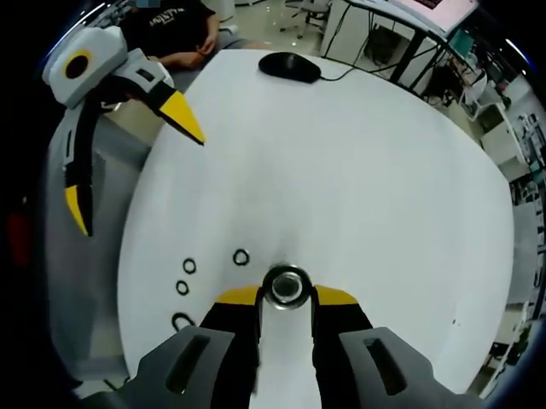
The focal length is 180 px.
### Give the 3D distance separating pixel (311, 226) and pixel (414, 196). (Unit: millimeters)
166 mm

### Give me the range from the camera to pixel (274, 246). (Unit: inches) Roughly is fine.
8 in

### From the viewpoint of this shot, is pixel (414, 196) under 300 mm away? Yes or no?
yes

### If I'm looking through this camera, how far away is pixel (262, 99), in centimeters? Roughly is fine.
24 cm

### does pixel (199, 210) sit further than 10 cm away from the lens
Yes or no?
yes

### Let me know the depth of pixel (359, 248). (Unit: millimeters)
193 mm

